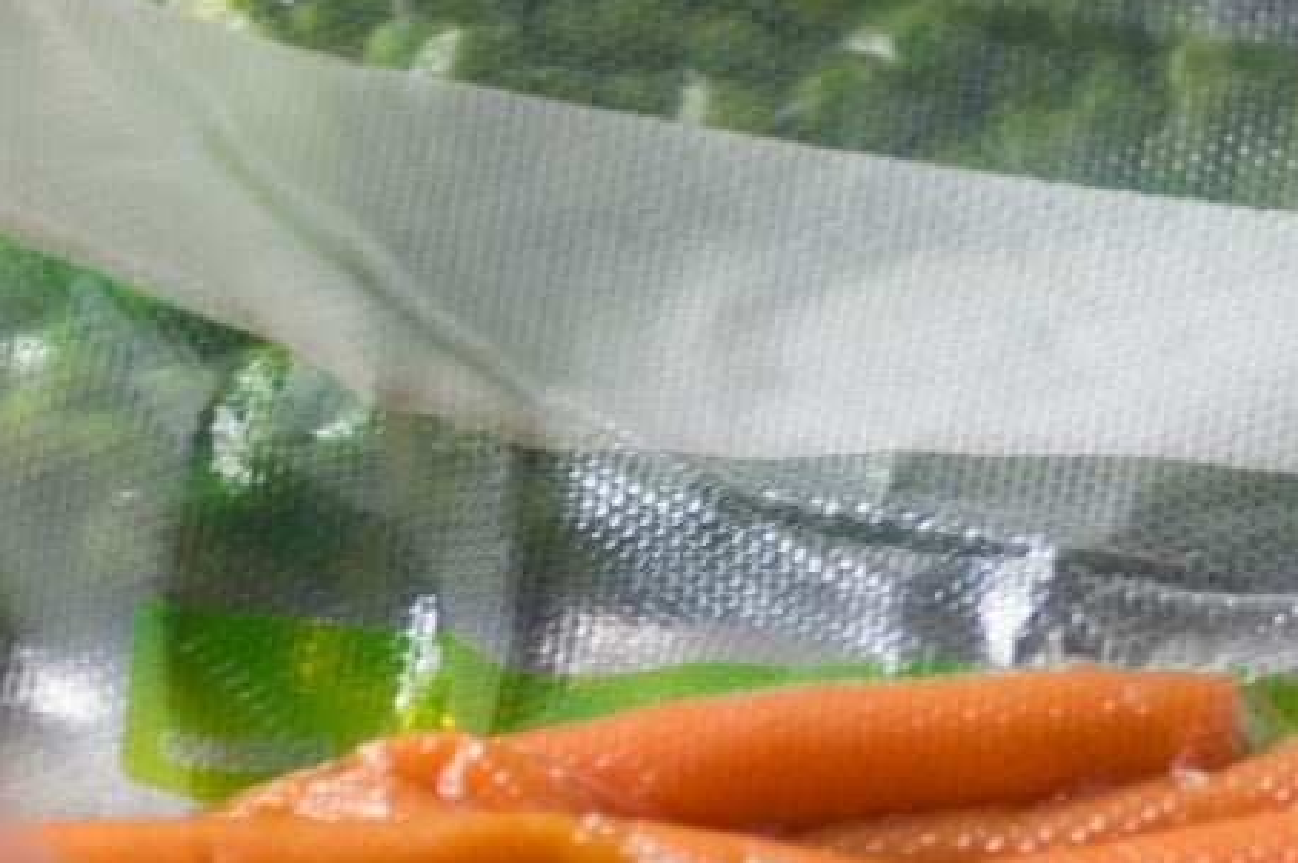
Q1. distance camera the baby carrot @ column 804, row 752
A: 77.2 centimeters
B: 35.9 centimeters
A1. B

Q2. how long the baby carrot @ column 804, row 752 in real life
A: 5.8 centimeters
B: 8.5 centimeters
A2. B

